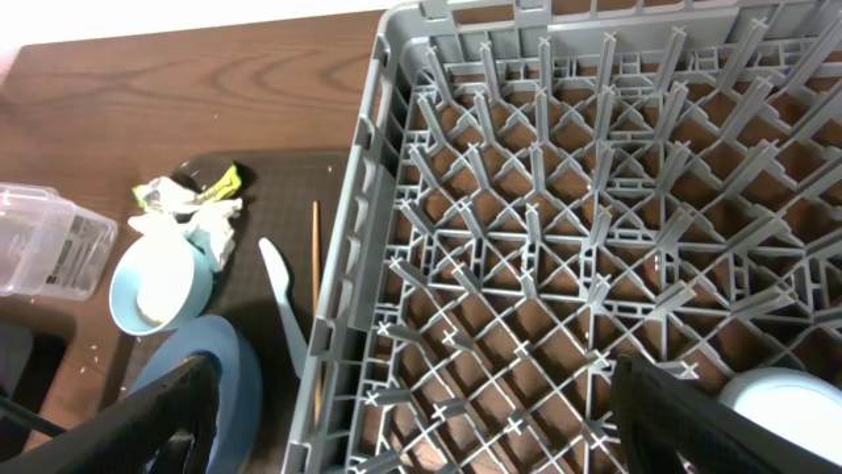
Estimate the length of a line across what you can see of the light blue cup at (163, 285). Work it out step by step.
Physical size ~ 12.2 cm
Endpoints: (111, 285), (212, 285)
Size in the image = 212 - 111 = 101 px
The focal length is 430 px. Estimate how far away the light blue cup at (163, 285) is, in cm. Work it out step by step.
Depth = focal length * physical size / size in the image = 430 * 12.2 / 101 = 51.9 cm
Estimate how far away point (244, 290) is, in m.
0.491
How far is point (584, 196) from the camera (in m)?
0.400
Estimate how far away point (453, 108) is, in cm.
48.0
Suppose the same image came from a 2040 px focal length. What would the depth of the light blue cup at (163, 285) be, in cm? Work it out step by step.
Depth = focal length * physical size / size in the image = 2040 * 12.2 / 101 = 246.4 cm
